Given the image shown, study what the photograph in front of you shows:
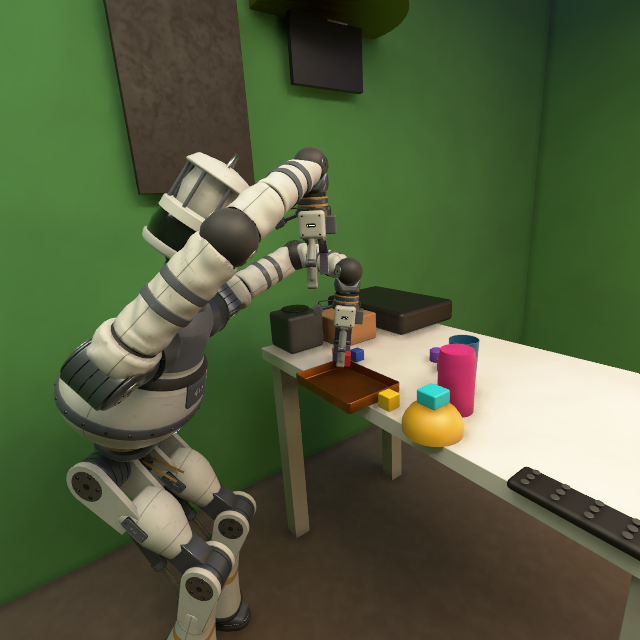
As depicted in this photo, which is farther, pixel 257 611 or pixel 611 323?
pixel 611 323

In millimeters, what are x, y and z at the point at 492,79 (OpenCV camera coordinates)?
(960, -1338, 2181)

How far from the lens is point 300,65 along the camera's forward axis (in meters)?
1.45

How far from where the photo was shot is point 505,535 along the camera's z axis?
1.42 metres

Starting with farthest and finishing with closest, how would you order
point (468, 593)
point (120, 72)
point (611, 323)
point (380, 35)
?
1. point (611, 323)
2. point (380, 35)
3. point (468, 593)
4. point (120, 72)

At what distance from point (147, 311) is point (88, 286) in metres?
0.83

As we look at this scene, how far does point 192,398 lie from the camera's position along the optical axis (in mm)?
849

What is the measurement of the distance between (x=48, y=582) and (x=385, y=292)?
62.85 inches

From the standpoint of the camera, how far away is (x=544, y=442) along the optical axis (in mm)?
719

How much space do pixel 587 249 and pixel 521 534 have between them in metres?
1.88

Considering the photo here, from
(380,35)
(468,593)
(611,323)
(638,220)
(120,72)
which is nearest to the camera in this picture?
(120,72)

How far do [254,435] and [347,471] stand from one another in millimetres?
465

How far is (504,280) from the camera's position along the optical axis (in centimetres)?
265.7

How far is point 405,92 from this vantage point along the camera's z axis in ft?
6.03

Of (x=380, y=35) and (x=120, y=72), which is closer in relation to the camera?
(x=120, y=72)

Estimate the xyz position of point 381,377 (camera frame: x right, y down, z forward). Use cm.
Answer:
(15.4, 14.4, 98.2)

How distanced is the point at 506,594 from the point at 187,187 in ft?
4.74

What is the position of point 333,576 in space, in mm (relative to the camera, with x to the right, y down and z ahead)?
(45, 851, 1301)

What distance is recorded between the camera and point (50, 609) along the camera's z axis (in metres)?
1.25

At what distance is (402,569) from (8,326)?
1.45m

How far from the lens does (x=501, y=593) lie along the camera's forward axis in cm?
121.0

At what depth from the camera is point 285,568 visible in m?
1.34

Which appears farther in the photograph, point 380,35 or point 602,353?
point 602,353
